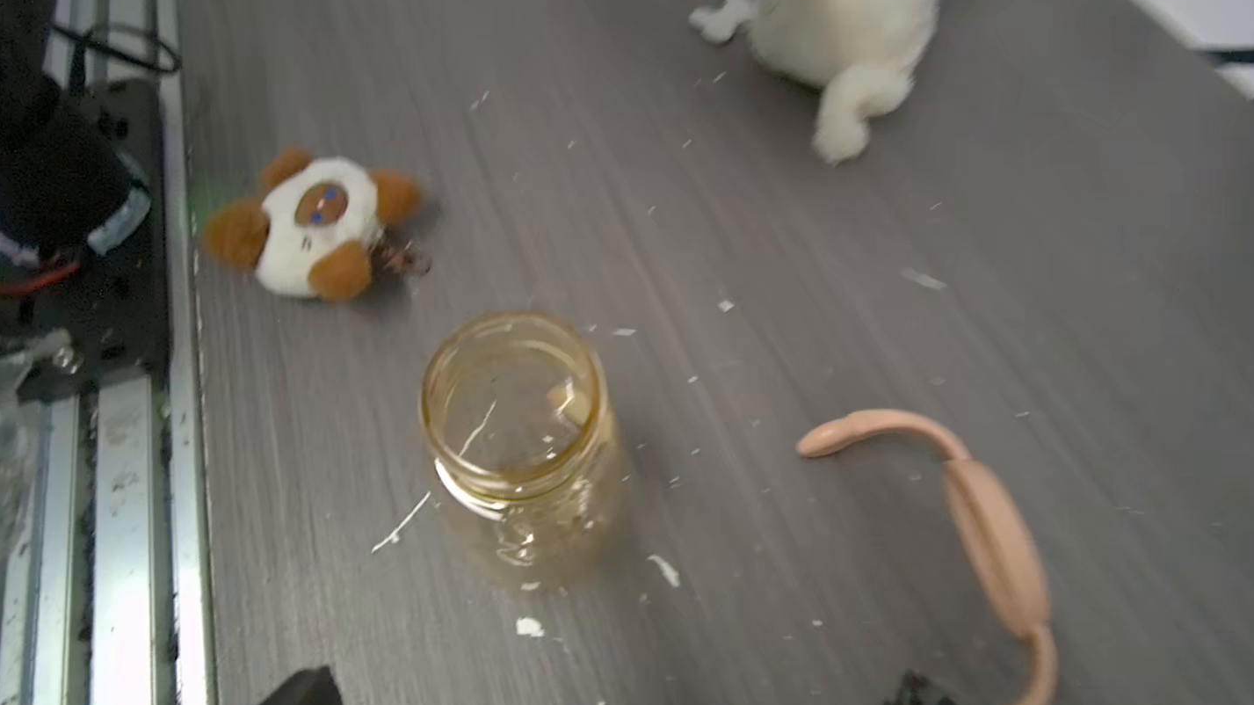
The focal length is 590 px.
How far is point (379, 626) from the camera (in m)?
0.24
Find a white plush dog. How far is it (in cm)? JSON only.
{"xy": [837, 12], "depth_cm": 32.8}
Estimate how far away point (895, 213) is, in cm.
35.1
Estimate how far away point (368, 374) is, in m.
0.29
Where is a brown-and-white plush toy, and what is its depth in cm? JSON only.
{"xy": [304, 236], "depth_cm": 27.9}
